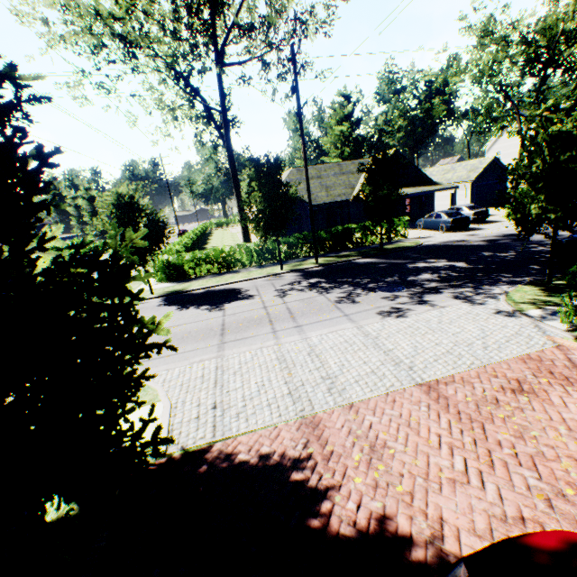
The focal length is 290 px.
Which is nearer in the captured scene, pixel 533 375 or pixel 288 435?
pixel 288 435

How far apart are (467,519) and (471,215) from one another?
2686 centimetres

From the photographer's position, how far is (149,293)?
1770 centimetres

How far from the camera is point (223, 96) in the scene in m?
19.2

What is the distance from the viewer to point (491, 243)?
58.1ft

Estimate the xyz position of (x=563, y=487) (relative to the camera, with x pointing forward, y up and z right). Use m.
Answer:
(3.61, -2.49, 3.45)

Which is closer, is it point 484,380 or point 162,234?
point 484,380

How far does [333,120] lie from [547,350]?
2791 inches

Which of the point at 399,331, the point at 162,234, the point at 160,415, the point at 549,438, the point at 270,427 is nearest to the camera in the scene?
the point at 549,438

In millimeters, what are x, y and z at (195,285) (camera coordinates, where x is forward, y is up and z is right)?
(18016, 197, -5827)

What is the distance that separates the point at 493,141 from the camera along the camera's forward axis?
48219 millimetres

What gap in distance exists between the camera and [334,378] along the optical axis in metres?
7.09

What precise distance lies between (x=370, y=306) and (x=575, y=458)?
7.36 metres

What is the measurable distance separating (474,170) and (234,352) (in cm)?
3833

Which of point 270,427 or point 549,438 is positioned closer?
point 549,438

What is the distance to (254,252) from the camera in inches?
844

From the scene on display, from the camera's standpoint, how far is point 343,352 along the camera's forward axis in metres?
8.06

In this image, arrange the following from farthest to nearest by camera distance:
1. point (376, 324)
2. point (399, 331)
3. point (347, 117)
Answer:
point (347, 117)
point (376, 324)
point (399, 331)

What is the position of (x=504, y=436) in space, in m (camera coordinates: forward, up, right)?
(4.57, -2.35, 3.42)

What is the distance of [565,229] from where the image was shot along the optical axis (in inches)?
374

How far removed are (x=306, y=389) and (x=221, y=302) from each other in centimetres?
849

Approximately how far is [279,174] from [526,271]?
12791 mm

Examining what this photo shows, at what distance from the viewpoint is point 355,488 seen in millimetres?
4121
